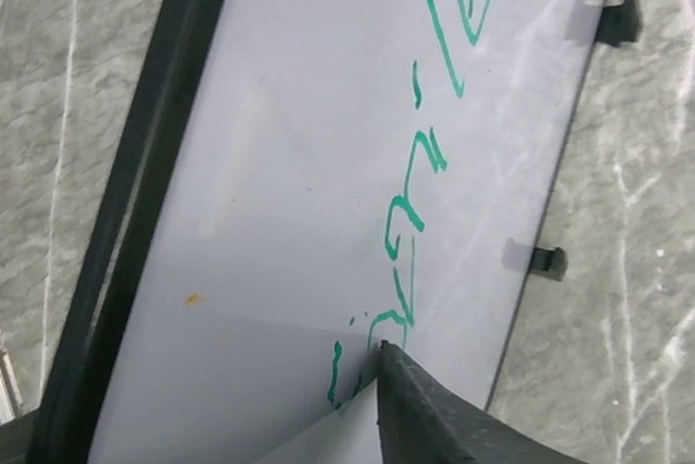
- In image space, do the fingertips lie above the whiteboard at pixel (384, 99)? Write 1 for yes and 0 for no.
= 0
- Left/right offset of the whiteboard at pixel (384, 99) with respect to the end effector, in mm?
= right: 25
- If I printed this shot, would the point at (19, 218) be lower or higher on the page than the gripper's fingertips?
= higher
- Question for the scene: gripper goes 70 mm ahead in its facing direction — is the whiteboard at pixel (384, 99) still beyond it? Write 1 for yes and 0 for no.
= 0
